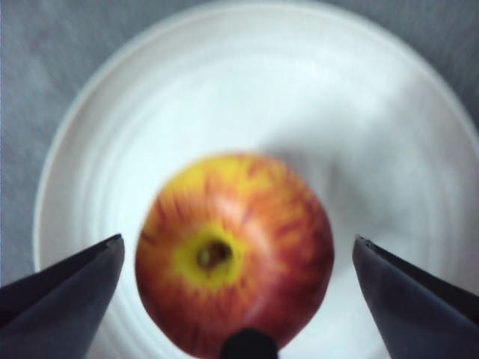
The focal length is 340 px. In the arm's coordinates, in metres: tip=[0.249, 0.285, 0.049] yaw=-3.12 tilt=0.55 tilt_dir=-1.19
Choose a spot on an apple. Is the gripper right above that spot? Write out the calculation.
Apple: pixel (235, 250)
Going straight down, the gripper lands at: (245, 243)
Offset right in the image ≈ 0.003 m
Offset up in the image ≈ -0.001 m
Image right, in the arm's axes = (cos(yaw), sin(yaw)) = (cos(-3.12), sin(-3.12)) = (-1.000, -0.022)
Image up, in the arm's axes = (-sin(yaw), cos(yaw)) = (0.022, -1.000)
Move = offset right × image right + offset up × image up = 0.003 × (-1.000, -0.022) + (-0.001) × (0.022, -1.000) = (-0.003, 0.001) m
Goal = tip + move = (0.249, 0.285) + (-0.003, 0.001) = (0.246, 0.286) m
Length of the move = √((-0.003)² + 0.001²) = 0.003 m
Lined up (within 0.02 m)? 0.003 < 0.02, so yes
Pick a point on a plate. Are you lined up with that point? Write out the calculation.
Plate: pixel (224, 90)
Going straight down, the gripper lands at: (245, 243)
Offset right in the image ≈ -0.014 m
Offset up in the image ≈ 0.072 m
Image right, in the arm's axes = (cos(yaw), sin(yaw)) = (cos(-3.12), sin(-3.12)) = (-1.000, -0.022)
Image up, in the arm's axes = (-sin(yaw), cos(yaw)) = (0.022, -1.000)
Move = offset right × image right + offset up × image up = -0.014 × (-1.000, -0.022) + 0.072 × (0.022, -1.000) = (0.016, -0.072) m
Goal = tip + move = (0.249, 0.285) + (0.016, -0.072) = (0.265, 0.213) m
Length of the move = √(0.016² + (-0.072)²) = 0.074 m
Lined up (within 0.02 m)? 0.074 ≥ 0.02, so no
